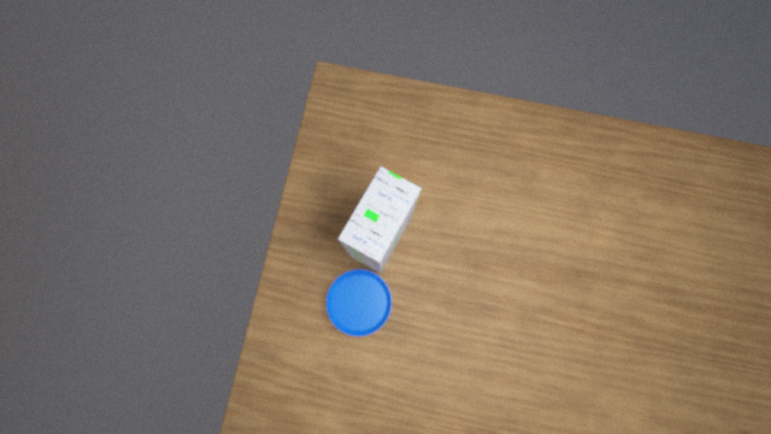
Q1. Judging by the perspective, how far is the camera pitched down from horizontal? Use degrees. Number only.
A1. 79

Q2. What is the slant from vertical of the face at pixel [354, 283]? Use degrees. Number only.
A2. 90

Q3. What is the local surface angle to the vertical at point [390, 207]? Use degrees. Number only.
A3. 90

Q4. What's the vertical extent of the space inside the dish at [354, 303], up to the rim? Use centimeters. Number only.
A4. 1.2

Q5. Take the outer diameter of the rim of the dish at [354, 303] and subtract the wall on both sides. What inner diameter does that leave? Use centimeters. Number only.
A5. 9.7

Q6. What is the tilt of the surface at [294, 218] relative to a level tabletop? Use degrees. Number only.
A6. 0

